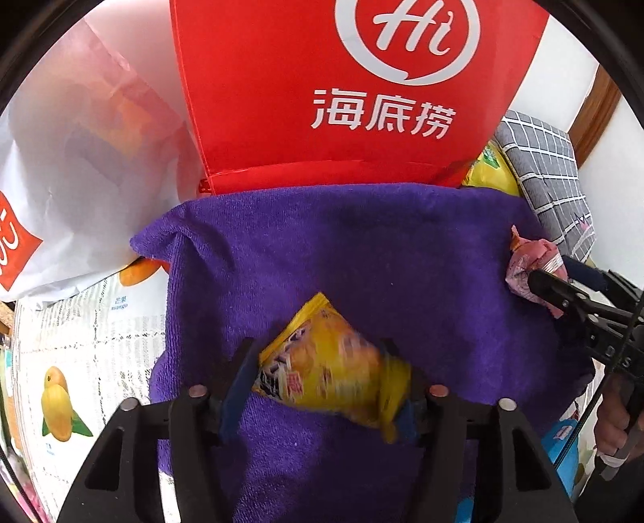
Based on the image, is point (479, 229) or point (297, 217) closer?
point (297, 217)

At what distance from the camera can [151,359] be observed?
0.13m

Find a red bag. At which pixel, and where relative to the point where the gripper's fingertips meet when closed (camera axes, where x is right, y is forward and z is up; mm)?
(342, 101), offset (14, -22, 132)

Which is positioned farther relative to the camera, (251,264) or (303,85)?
(251,264)

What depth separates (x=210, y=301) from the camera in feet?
0.44

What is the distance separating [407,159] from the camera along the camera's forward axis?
0.510 feet

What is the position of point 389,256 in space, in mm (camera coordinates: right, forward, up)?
(52, 175, 17)

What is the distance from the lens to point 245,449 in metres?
0.11

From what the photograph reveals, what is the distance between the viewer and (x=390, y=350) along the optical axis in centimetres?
10.1

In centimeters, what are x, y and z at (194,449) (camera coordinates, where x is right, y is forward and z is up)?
(-3.3, 4.8, -4.5)

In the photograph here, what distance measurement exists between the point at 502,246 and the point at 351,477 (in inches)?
9.14

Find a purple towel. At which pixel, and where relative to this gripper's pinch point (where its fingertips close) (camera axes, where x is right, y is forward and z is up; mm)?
[362,250], offset (32, 43, 56)

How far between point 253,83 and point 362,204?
10.9cm

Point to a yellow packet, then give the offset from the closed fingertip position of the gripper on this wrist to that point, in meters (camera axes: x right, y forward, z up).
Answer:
(322, 366), offset (0.002, -0.034, -0.001)

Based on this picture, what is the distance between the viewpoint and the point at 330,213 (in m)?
0.17

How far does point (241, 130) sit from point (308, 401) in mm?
140

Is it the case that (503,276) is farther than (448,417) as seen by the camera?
Yes

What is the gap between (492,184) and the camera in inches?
7.56

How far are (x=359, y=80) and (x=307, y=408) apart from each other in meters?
0.16

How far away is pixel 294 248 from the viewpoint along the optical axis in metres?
0.17
